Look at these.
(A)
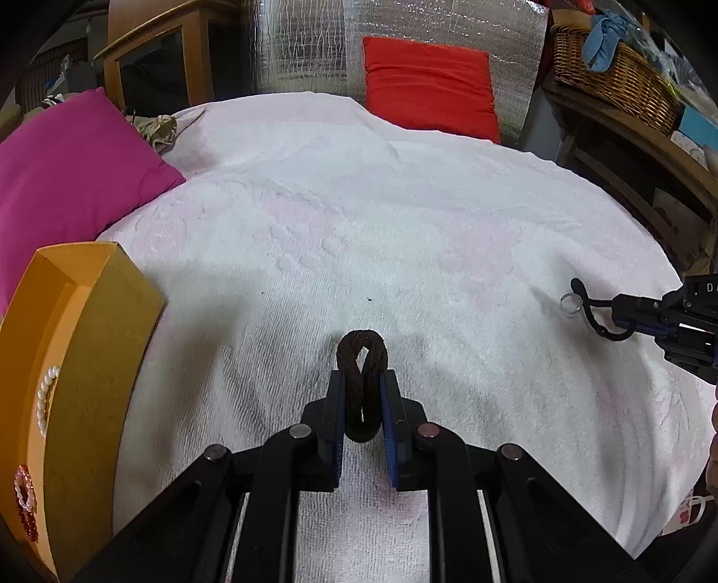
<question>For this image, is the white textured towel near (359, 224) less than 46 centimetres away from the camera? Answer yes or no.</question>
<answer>yes</answer>
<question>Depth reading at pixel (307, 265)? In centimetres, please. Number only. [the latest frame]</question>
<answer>20.9</answer>
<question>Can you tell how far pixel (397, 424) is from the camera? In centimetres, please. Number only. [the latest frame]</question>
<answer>7.9</answer>
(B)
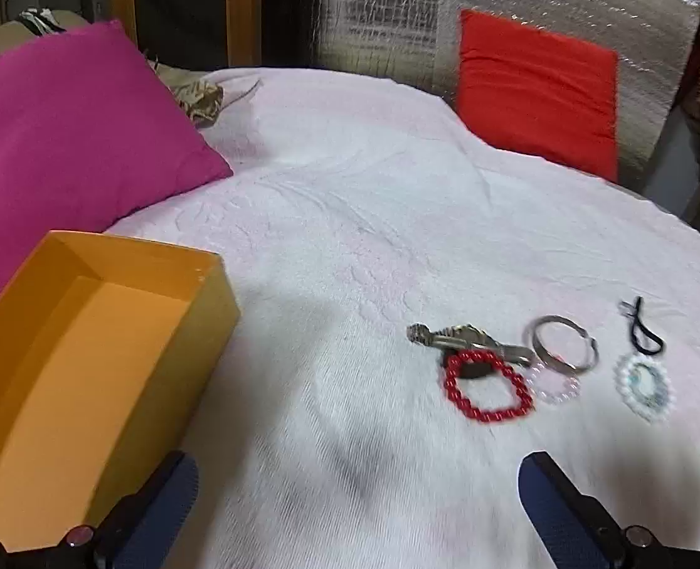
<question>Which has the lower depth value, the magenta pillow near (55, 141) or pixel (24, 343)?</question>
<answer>pixel (24, 343)</answer>
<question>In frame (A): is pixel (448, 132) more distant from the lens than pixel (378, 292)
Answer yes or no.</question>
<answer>yes</answer>
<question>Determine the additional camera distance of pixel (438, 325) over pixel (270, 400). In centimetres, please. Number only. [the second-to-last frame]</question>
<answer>3.8</answer>
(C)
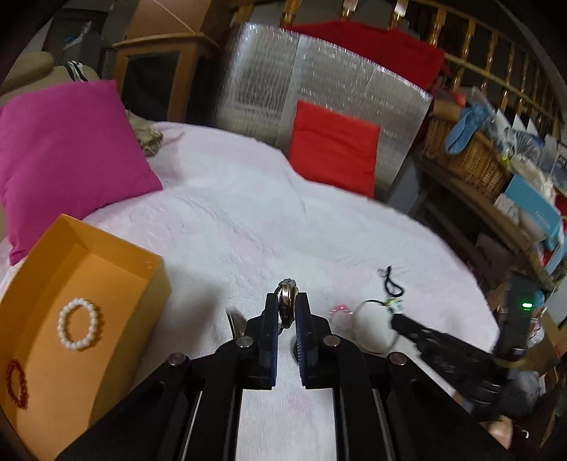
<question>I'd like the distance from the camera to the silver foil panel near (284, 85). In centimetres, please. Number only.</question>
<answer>80.0</answer>
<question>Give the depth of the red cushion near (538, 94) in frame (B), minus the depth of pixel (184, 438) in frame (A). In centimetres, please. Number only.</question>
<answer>58.9</answer>
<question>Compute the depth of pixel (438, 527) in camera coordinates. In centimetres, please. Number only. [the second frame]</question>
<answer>18.2</answer>
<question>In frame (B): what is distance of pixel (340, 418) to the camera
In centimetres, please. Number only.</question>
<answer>23.3</answer>
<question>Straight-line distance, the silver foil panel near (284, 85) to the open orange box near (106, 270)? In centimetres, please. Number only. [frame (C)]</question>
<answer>97.8</answer>
